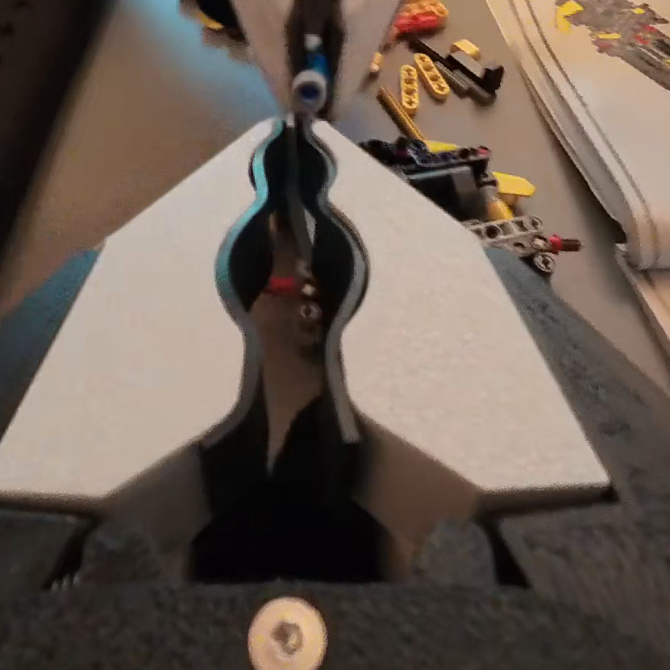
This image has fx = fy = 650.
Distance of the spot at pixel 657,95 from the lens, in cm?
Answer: 29.3
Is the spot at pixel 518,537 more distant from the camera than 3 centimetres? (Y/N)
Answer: Y.
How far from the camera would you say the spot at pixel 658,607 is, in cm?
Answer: 6.3
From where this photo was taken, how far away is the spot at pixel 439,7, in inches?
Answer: 12.5
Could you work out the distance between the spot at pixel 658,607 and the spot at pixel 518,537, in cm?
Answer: 1.2
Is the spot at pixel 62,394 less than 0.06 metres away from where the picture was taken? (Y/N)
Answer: N.
